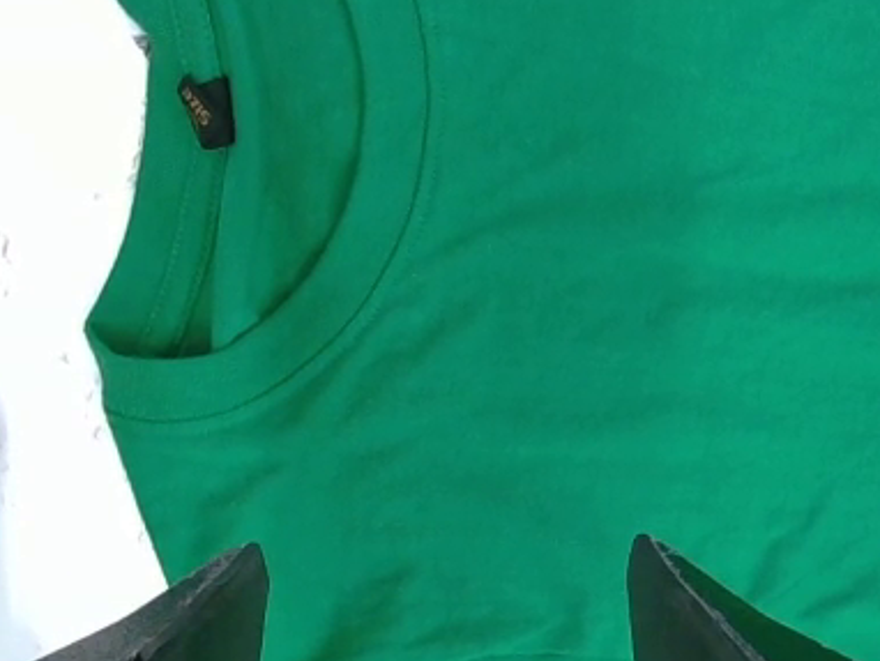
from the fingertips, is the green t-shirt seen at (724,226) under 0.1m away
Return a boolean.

False

